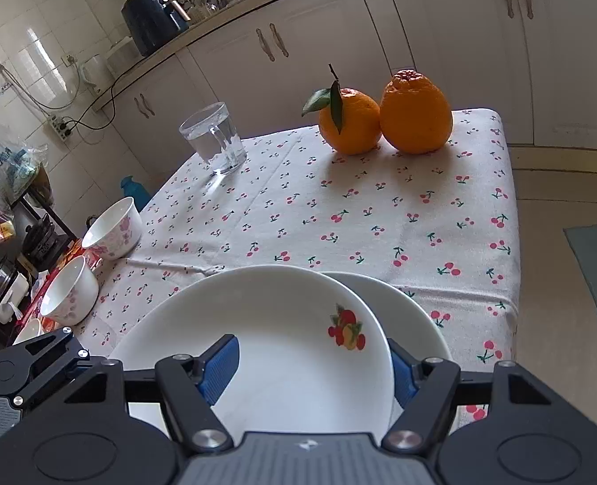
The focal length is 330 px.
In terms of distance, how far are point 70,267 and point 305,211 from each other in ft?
1.22

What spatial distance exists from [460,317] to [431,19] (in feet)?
3.16

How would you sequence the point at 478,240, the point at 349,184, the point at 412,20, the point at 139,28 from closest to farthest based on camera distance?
the point at 478,240
the point at 349,184
the point at 412,20
the point at 139,28

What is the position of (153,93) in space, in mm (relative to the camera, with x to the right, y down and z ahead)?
(-713, -744, 1397)

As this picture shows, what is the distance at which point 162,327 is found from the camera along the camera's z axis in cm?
17.3

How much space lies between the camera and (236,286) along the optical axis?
0.17 metres

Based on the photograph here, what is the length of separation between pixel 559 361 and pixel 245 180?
29.47 inches

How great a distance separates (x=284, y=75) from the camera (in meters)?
1.12

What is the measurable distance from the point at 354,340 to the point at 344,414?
0.03m

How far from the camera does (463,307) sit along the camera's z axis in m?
0.20

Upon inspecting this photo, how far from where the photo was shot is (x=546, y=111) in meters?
0.79

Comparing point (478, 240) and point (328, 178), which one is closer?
point (478, 240)

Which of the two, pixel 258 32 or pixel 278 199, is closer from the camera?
pixel 278 199

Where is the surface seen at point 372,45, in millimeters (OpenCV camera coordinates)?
(232, -637, 912)

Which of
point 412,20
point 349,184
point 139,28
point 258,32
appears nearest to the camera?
point 349,184

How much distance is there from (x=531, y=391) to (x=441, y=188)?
0.827 feet

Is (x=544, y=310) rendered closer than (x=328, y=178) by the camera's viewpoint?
No

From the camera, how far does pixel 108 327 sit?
1.139 feet

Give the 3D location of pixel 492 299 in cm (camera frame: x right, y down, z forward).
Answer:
(12.9, 3.6, 19.0)

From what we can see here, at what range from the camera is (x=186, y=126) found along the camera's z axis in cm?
47.5

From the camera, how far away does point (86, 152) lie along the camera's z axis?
5.115 ft

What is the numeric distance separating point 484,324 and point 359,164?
0.24 meters

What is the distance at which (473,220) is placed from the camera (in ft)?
0.80
